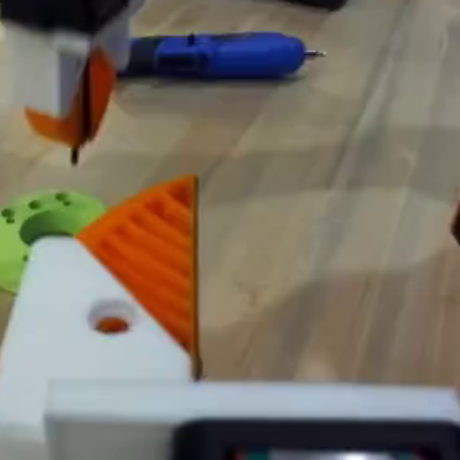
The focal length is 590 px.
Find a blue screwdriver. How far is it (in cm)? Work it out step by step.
Position in the image: (264, 54)
Endpoints: (224, 34), (224, 78)
Apparent size = 78 - 34 = 44 px
Actual size ≈ 4.4 cm
Depth = focal length * actual size / apparent size = 590 * 4.4 / 44 = 59.0 cm
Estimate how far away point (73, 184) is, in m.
0.468
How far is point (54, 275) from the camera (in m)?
0.142
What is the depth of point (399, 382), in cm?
33.1
